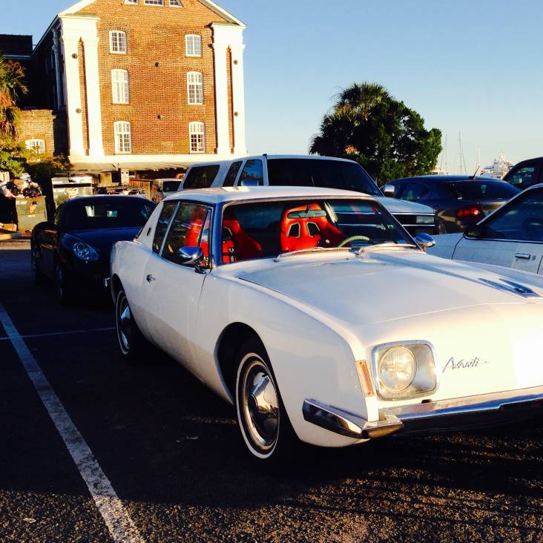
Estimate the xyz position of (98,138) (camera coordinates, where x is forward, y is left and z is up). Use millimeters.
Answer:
(43247, 9832, 7563)

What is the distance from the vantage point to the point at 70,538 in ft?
11.0

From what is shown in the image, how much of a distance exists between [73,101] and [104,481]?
41.2m

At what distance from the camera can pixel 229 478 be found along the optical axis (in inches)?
156

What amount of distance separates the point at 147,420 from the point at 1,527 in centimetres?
162

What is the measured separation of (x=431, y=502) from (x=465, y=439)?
943 millimetres

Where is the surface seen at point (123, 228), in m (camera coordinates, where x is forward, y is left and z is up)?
(10.58, 2.06, 0.59)

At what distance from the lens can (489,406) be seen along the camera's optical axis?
3.33 metres

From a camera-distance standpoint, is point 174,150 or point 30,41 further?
point 30,41

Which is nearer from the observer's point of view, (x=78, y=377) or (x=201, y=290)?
(x=201, y=290)

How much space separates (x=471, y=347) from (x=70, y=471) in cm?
227

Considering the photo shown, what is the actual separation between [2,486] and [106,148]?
41280 mm

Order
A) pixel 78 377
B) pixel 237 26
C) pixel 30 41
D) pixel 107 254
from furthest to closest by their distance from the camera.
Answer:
1. pixel 30 41
2. pixel 237 26
3. pixel 107 254
4. pixel 78 377

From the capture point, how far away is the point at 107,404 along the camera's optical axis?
545 centimetres

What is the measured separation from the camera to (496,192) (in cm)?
1230

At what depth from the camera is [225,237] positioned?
4918 mm

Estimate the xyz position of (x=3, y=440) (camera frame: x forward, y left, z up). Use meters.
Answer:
(4.73, 1.66, -1.05)

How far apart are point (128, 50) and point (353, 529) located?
141 feet

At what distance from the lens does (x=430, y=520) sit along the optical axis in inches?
134

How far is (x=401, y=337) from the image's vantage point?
3.30 meters

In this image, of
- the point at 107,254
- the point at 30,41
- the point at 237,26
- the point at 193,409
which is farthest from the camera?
the point at 30,41

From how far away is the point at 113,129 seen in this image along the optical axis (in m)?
43.7

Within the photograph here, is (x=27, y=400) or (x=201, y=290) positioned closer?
(x=201, y=290)
